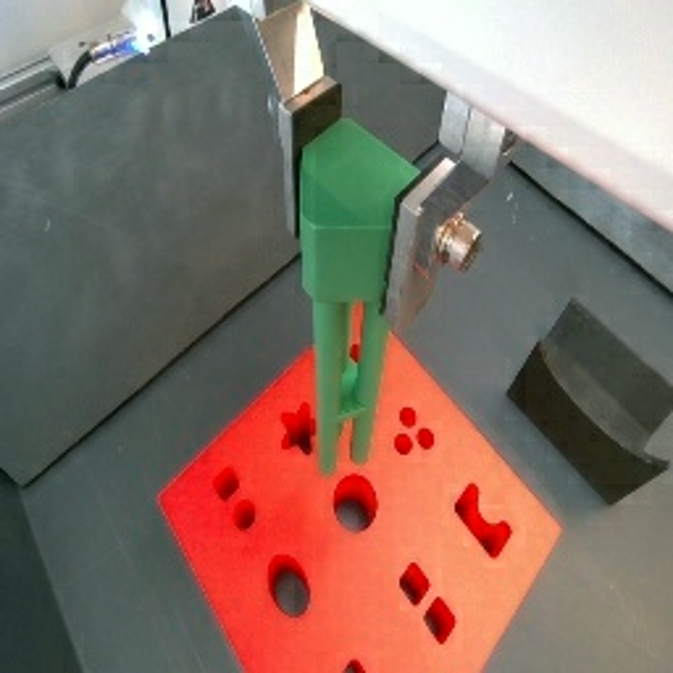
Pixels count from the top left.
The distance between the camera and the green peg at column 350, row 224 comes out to five inches.
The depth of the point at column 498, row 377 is seventeen inches.
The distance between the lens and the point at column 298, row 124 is five inches.
